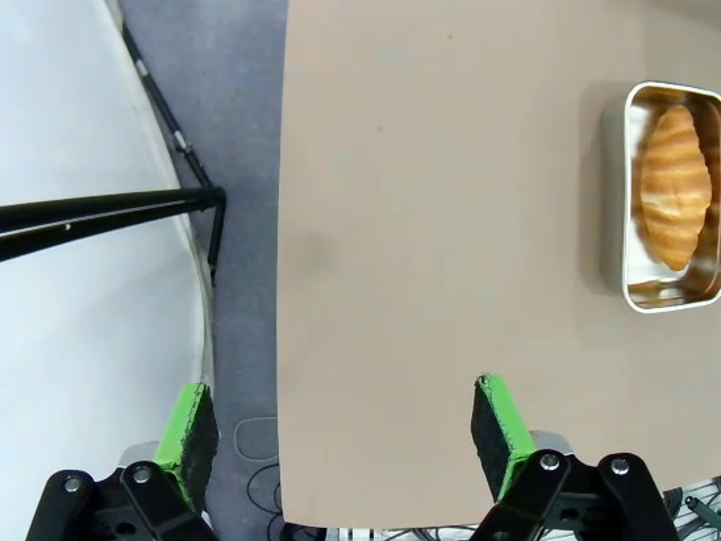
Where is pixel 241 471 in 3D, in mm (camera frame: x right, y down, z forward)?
(-383, 644, 1407)

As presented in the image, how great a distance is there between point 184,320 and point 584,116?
3.347ft

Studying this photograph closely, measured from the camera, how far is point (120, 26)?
1.034 meters

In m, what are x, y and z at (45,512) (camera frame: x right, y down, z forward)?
(-0.066, 0.050, 0.075)

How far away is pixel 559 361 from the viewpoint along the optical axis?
1.332 feet

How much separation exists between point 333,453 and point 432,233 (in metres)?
0.219

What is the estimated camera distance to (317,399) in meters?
0.406

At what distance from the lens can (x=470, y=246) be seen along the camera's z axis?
0.380m

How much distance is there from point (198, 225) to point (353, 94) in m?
0.972

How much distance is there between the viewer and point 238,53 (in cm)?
111.0

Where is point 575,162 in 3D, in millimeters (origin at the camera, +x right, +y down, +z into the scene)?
(181, -90, 367)

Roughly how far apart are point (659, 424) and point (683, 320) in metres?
0.120

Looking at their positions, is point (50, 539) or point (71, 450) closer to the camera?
point (50, 539)

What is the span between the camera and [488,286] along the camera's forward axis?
1.274 feet

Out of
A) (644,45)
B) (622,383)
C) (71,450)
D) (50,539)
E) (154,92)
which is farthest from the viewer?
(154,92)

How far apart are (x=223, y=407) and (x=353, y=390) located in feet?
3.489

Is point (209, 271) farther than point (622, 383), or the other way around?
point (209, 271)

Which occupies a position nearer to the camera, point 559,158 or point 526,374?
point 559,158

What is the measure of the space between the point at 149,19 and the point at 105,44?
147 millimetres

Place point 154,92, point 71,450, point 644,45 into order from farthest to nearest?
point 154,92
point 71,450
point 644,45

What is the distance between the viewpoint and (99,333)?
77.0 cm

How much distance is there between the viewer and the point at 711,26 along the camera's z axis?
1.106 ft

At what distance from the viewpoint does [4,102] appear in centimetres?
60.0
